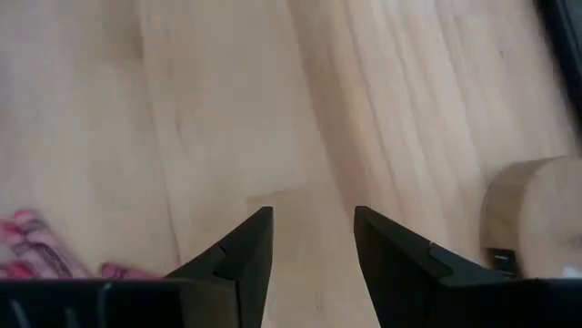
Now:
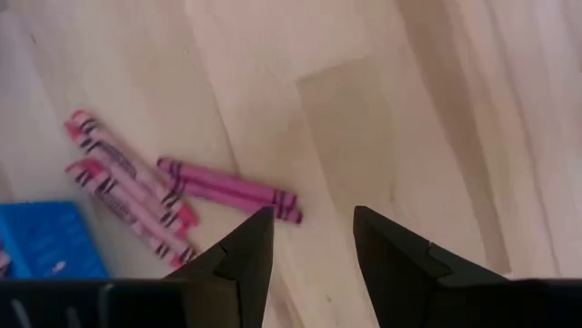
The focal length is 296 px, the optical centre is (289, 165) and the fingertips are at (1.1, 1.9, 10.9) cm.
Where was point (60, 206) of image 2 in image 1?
out of view
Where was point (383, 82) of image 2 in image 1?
[315, 205]
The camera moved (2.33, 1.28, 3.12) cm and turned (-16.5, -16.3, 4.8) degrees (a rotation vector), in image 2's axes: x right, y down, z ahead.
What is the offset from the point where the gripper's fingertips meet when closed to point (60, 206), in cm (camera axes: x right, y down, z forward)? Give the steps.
Same point in image 1: out of view, so can't triangulate
Depth by eye ~ 16.1 cm
Right of the camera ~ -12.6 cm
Down from the camera ~ 2.3 cm
Offset = (right, down, depth) - fingertips = (-12.6, 2.3, 16.1) - (1.1, 1.9, 10.9) = (-13.7, 0.4, 5.2) cm
Between the fingers? no
